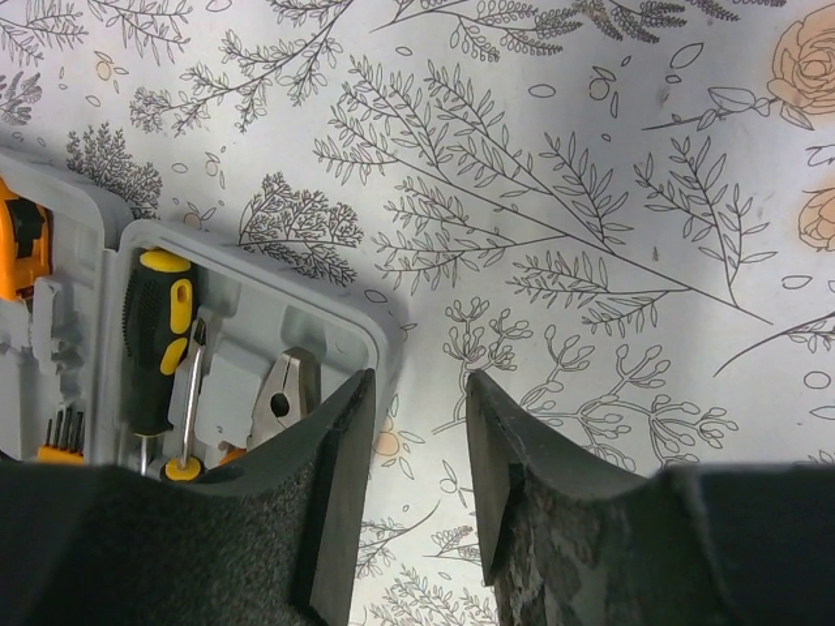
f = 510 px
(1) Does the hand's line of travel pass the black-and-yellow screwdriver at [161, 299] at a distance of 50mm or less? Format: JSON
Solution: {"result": false}
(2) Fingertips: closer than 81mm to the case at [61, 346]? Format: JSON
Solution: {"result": false}
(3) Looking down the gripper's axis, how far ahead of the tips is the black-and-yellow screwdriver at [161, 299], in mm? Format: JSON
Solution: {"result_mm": 49}
